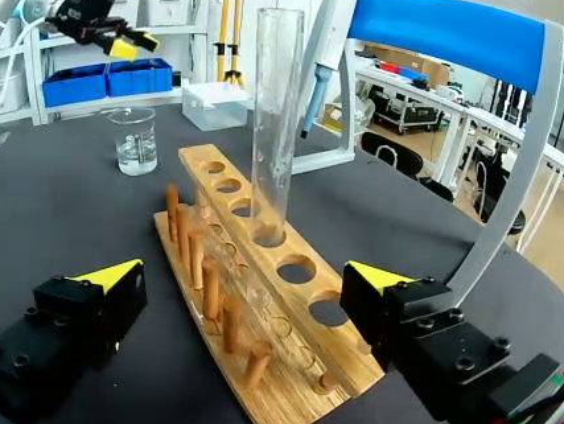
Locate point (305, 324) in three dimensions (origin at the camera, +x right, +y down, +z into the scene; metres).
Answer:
(0.012, 0.052, 0.122)

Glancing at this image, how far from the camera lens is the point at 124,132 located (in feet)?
1.002

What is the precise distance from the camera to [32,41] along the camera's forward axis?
0.865 metres

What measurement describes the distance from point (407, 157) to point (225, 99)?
873 millimetres

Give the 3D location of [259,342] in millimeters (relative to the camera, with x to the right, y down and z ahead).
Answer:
(-9, 62, 122)

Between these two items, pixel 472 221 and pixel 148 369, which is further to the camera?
pixel 472 221

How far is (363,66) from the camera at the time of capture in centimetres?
188.0

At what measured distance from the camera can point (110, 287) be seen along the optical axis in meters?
0.080

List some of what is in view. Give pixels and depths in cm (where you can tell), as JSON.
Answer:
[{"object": "clear test tube", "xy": [275, 123]}, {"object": "pipette", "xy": [326, 45], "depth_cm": 26.4}, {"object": "wooden rack", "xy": [262, 315], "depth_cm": 20.0}]

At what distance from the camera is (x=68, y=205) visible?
27.3cm

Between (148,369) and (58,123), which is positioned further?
(58,123)

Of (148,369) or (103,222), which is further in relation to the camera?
(103,222)

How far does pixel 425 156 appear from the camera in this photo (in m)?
2.622

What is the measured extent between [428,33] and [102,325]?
31.0 centimetres

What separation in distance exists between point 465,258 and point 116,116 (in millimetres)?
492

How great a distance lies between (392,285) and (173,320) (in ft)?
0.575

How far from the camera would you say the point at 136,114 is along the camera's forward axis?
13.06 inches

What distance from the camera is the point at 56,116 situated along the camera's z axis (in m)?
1.423
